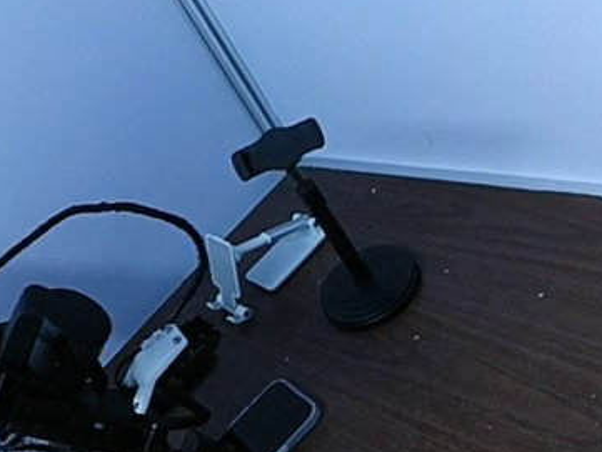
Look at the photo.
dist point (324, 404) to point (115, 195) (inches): 17.6
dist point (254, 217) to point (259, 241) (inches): 6.5
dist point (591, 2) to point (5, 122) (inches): 27.2
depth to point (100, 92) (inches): 29.4
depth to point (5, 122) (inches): 26.4
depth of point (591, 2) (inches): 16.6
